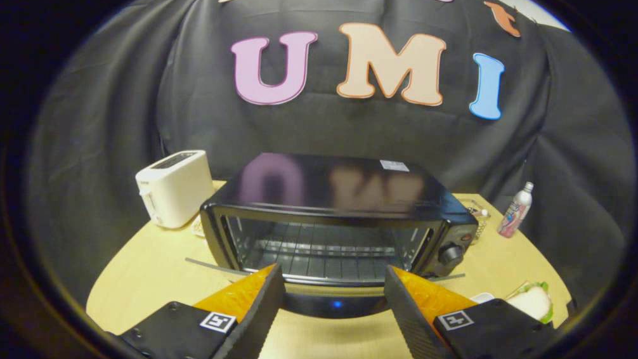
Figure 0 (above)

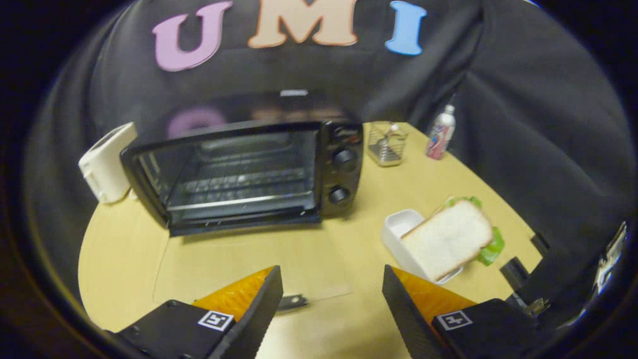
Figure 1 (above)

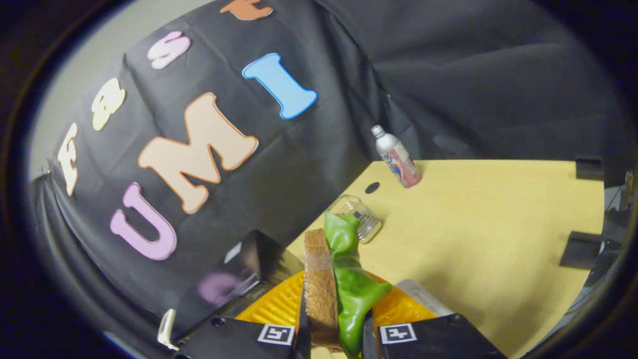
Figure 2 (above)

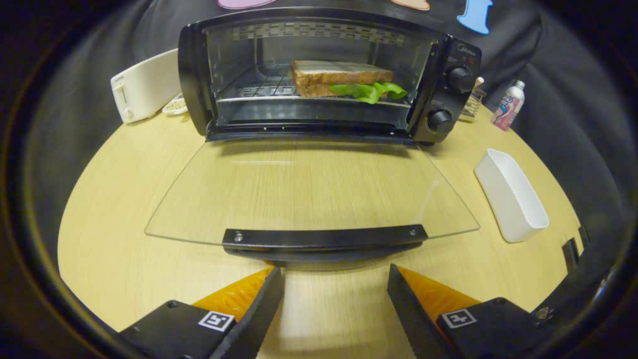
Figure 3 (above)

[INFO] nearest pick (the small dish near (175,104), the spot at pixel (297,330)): spot at pixel (297,330)
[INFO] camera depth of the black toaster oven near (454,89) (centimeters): 19.1
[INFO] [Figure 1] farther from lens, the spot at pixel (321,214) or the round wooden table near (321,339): spot at pixel (321,214)
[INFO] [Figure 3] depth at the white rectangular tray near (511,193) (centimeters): 17.4
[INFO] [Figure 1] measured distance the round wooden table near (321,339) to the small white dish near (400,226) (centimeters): 25.4
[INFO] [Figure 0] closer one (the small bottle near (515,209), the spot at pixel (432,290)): spot at pixel (432,290)
